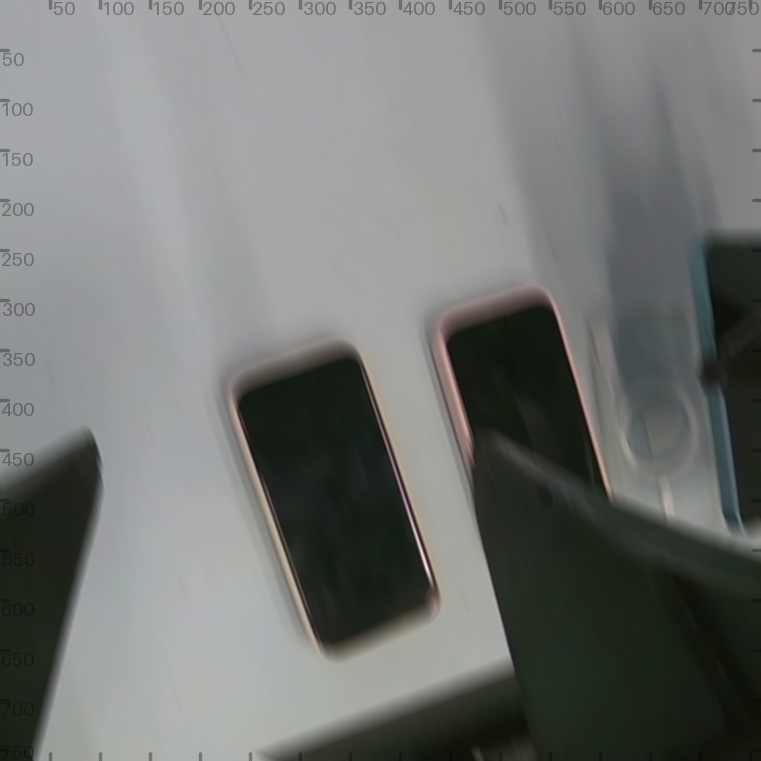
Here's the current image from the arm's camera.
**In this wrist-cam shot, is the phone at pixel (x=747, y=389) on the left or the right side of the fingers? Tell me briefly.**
Horizontally, the phone at pixel (x=747, y=389) is offset from the gripper to the right.

